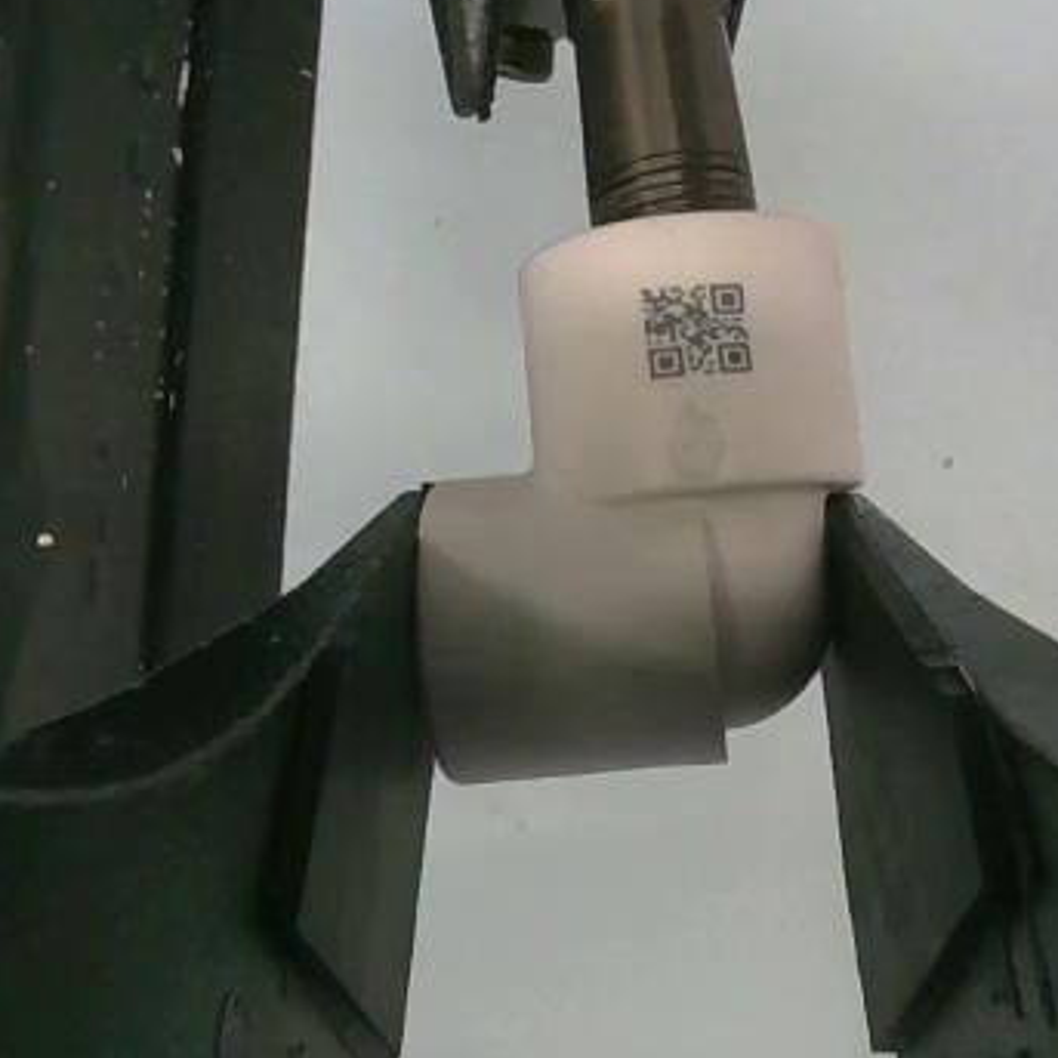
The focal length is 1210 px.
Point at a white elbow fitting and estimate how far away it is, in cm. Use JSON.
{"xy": [621, 599], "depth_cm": 12.3}
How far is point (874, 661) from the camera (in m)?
0.11
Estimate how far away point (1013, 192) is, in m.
0.48
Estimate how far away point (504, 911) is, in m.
0.41
